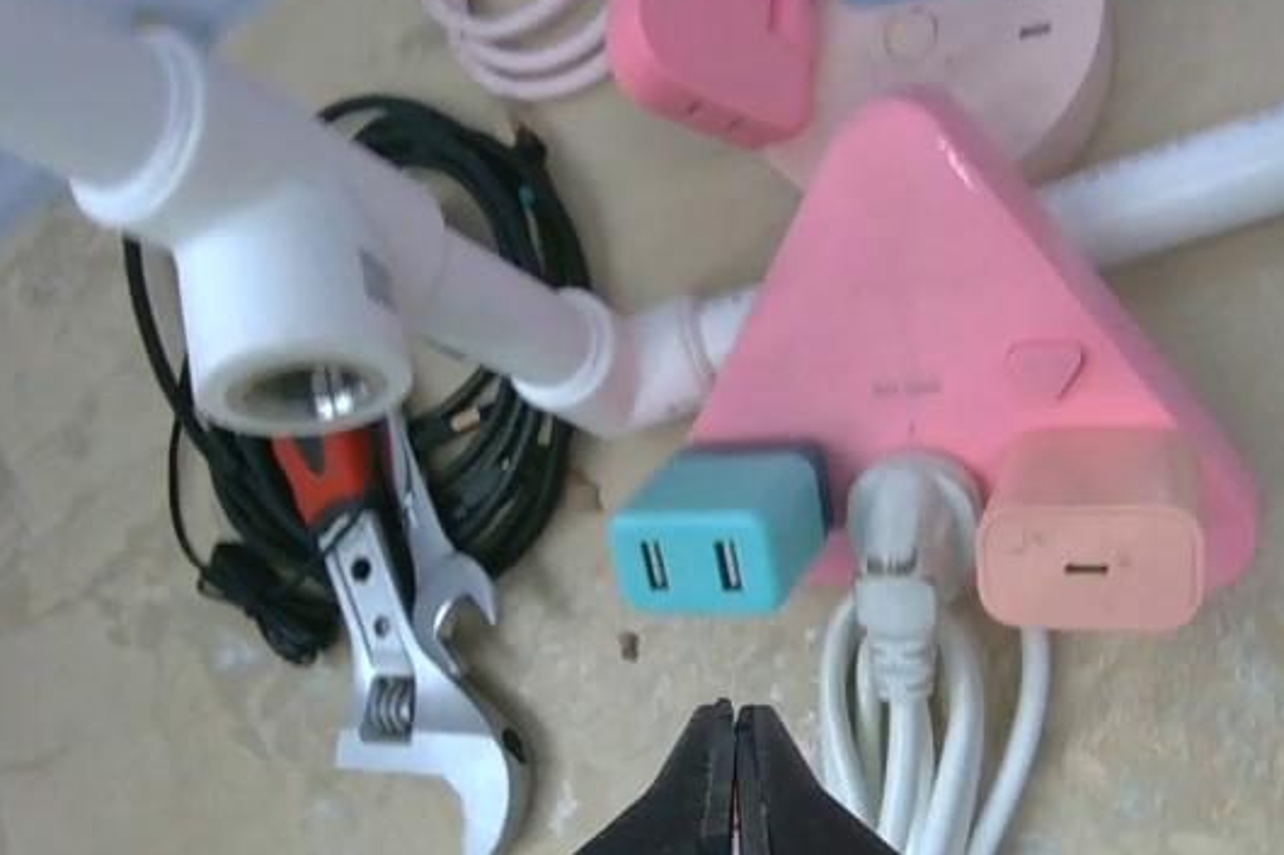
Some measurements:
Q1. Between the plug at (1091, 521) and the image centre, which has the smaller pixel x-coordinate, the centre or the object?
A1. the centre

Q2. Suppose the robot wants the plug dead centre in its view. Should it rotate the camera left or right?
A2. right

